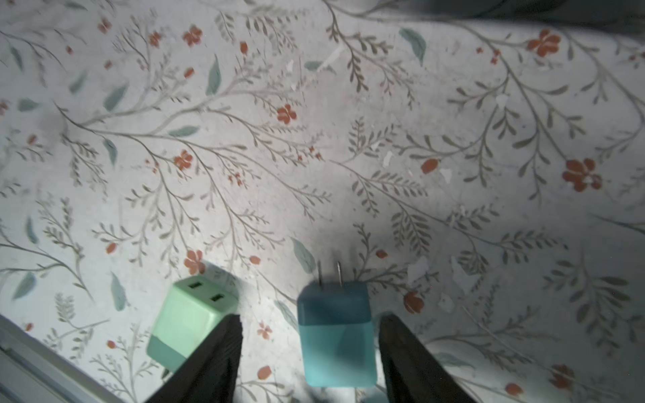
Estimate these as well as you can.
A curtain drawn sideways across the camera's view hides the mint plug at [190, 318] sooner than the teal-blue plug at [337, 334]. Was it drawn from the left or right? left
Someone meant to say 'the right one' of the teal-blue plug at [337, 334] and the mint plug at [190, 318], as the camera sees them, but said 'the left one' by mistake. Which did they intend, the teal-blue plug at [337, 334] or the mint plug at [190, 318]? the teal-blue plug
